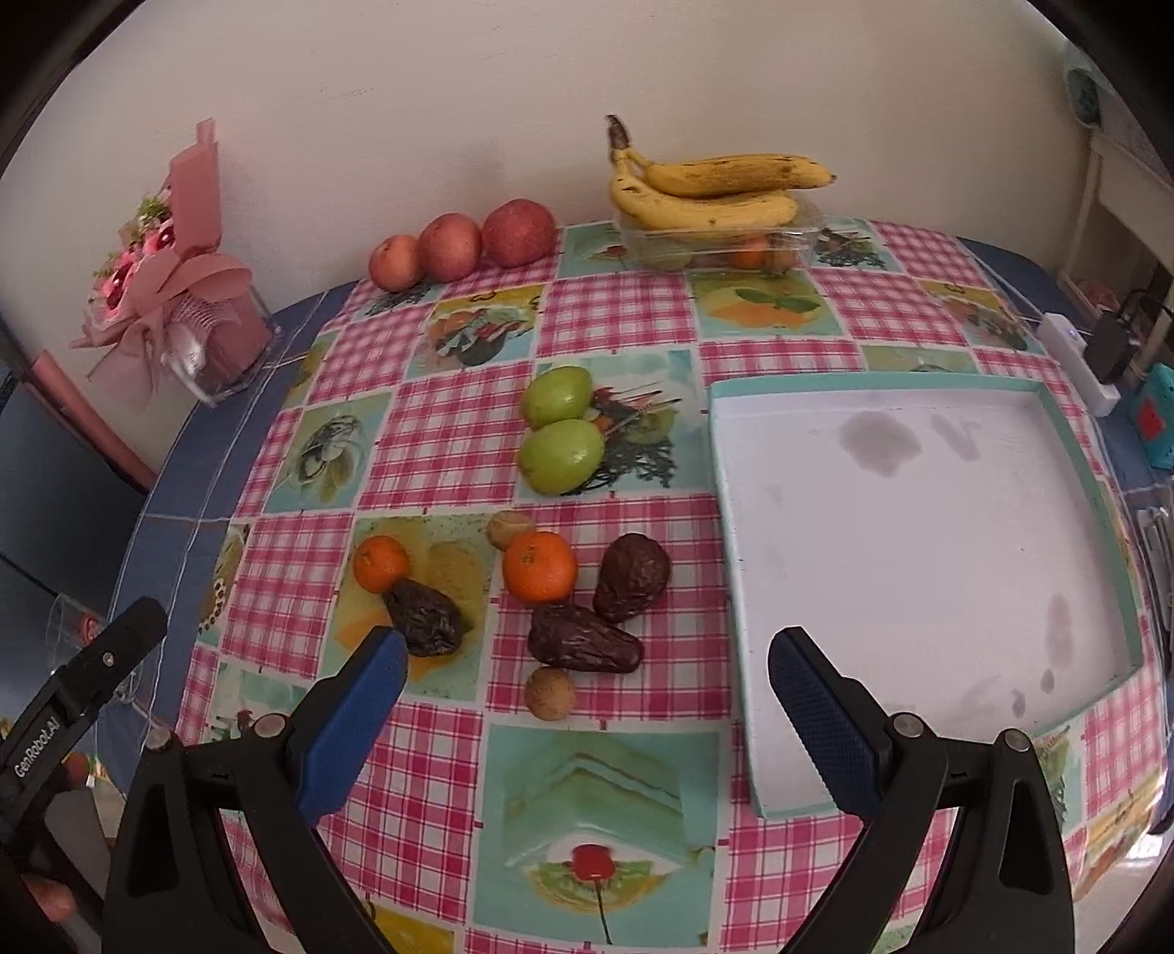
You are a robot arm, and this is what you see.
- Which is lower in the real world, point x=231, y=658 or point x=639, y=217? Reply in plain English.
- Of point x=231, y=658 and point x=639, y=217, point x=231, y=658 is lower.
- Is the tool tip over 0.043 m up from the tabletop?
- yes
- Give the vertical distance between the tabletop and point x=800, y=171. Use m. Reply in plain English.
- Point x=800, y=171 is 0.089 m above the tabletop.
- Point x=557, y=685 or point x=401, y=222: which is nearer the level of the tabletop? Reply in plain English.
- Of point x=557, y=685 and point x=401, y=222, point x=557, y=685 is lower.
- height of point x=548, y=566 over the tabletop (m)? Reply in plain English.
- Point x=548, y=566 is 0.027 m above the tabletop.
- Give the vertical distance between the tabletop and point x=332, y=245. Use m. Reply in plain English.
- Measured up from the tabletop, point x=332, y=245 is at 0.062 m.
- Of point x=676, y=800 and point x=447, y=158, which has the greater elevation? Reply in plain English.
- The one that's higher is point x=447, y=158.
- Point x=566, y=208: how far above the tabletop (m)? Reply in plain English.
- Point x=566, y=208 is 0.020 m above the tabletop.
